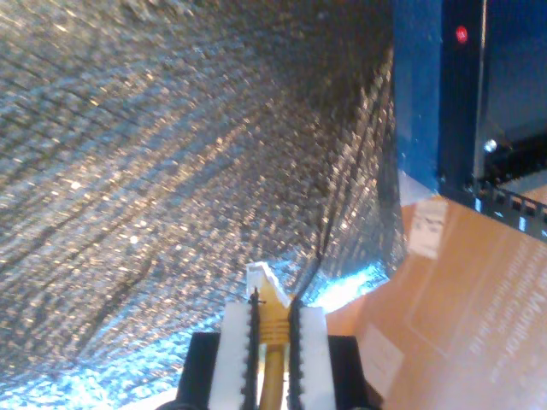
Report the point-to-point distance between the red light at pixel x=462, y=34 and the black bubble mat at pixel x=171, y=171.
25.4 cm

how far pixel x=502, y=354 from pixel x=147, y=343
95.6 cm

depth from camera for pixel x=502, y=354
108.2 cm

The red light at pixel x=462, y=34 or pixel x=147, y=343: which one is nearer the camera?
Pixel x=147, y=343

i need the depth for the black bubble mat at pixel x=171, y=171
31.0 cm

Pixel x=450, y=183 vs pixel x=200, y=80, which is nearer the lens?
Pixel x=200, y=80

